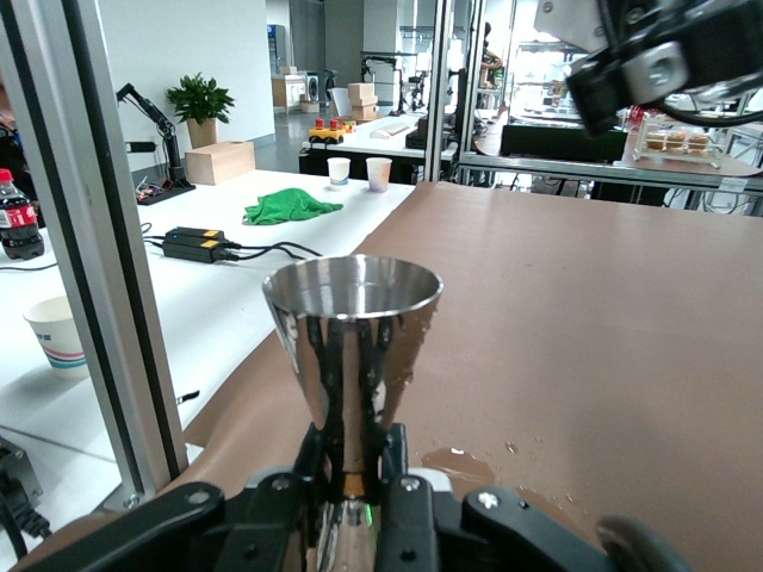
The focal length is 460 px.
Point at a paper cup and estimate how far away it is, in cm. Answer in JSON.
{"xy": [51, 321], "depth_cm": 49.7}
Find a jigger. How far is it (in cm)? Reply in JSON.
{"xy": [335, 336], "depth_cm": 10.9}
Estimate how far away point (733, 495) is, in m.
0.411
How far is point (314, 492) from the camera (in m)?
0.128
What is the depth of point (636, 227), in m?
1.107
